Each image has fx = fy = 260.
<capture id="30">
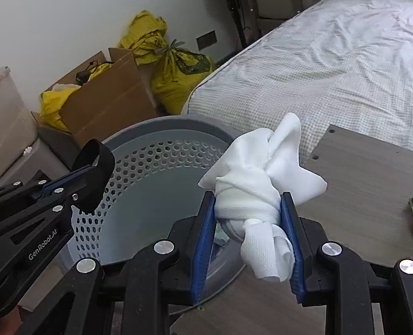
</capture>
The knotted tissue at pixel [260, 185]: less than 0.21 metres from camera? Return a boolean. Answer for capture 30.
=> True
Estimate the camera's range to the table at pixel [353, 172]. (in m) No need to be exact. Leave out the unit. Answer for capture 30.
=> 0.25
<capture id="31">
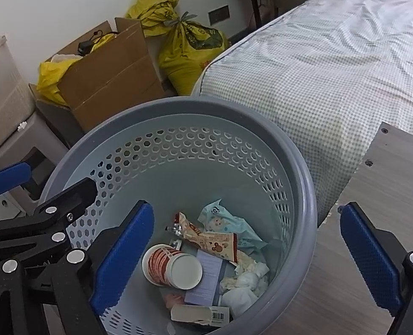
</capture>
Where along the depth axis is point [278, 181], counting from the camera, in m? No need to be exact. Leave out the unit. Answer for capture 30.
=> 0.12
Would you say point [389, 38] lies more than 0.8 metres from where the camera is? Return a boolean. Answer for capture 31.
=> False
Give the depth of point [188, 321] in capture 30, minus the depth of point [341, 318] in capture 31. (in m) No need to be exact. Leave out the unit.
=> 0.06
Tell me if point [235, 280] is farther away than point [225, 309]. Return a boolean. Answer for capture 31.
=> True
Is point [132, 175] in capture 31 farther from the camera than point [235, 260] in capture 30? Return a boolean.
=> True
